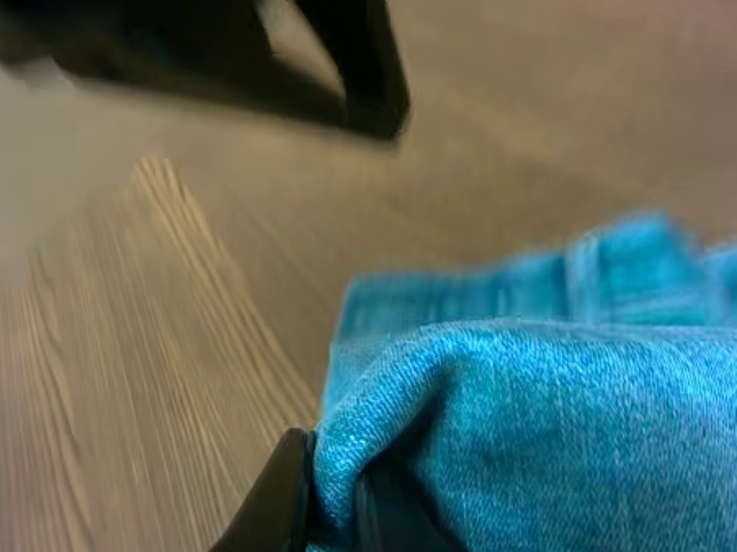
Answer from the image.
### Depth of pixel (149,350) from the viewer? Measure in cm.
It's about 39 cm away.

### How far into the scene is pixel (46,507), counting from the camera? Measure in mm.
Approximately 343 mm.

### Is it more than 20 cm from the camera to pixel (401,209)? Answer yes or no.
Yes.

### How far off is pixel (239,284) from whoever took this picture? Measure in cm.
Close to 39 cm.

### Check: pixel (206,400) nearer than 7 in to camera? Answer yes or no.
No.

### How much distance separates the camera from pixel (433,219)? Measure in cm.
The depth is 35 cm.

